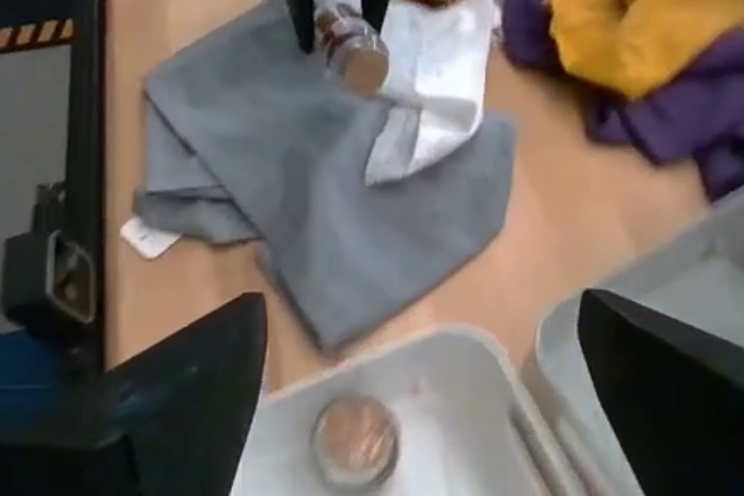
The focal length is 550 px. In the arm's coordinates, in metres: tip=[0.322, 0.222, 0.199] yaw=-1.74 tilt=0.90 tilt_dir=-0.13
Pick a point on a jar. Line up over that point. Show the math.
Jar: pixel (350, 49)
Spot straight below the gripper: (412, 461)
Gap right in the image ≈ -0.031 m
Gap up in the image ≈ 0.215 m
Image right, in the arm's axes = (cos(yaw), sin(yaw)) = (cos(-1.74), sin(-1.74)) = (-0.168, -0.986)
Image up, in the arm's axes = (-sin(yaw), cos(yaw)) = (0.986, -0.168)
Move = gap right × image right + gap up × image up = -0.031 × (-0.168, -0.986) + 0.215 × (0.986, -0.168) = (0.217, -0.006) m
Goal = tip + move = (0.322, 0.222) + (0.217, -0.006) = (0.539, 0.216) m
Length of the move = √(0.217² + (-0.006)²) = 0.217 m
Already lined up (within 0.02 m)? 0.217 ≥ 0.02, so no
